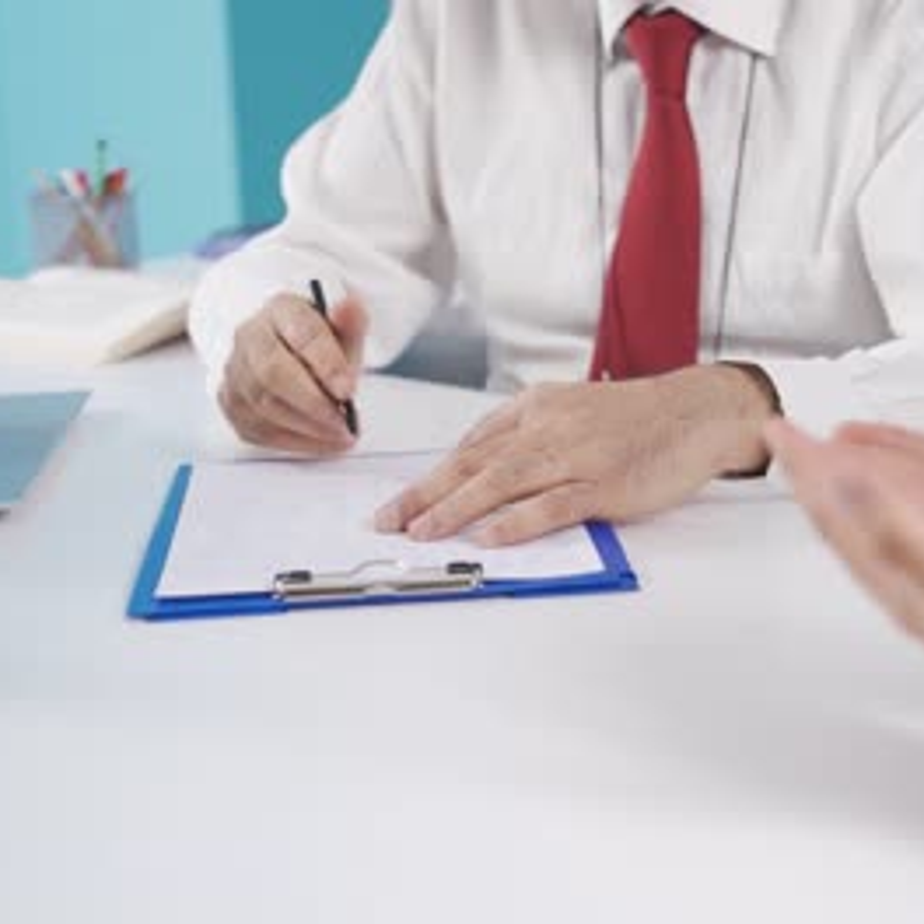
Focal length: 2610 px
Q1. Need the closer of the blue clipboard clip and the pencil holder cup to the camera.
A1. The blue clipboard clip.

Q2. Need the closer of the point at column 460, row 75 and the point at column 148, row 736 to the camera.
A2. The point at column 148, row 736.

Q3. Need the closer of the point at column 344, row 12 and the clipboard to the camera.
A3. The clipboard.

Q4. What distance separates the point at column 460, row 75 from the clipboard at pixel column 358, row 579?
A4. 61.5 cm.

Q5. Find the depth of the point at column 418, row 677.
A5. 110.5 cm.

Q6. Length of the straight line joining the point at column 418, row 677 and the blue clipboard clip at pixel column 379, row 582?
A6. 10.0 cm.

